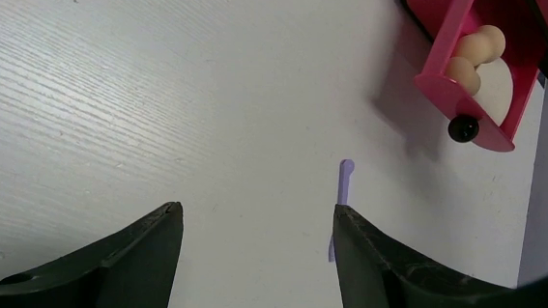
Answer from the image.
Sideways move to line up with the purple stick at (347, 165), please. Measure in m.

I'd say 0.084 m to the right.

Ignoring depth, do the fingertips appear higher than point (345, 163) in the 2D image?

No.

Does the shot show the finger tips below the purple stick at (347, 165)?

Yes.

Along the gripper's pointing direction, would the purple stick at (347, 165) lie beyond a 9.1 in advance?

no

